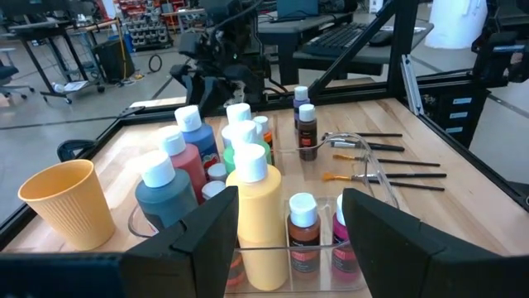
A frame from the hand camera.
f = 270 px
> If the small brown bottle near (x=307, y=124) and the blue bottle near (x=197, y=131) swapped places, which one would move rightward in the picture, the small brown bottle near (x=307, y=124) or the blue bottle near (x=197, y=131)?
the blue bottle
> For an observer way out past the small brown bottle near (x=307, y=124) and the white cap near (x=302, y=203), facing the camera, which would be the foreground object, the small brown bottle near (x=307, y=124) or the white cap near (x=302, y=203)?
the small brown bottle
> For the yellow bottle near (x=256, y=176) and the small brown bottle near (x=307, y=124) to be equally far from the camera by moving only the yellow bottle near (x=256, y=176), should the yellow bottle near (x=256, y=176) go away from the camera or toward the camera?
away from the camera
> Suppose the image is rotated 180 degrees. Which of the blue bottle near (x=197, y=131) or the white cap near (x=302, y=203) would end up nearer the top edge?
the white cap
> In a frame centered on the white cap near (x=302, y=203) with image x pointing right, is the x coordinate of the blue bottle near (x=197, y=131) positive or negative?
negative
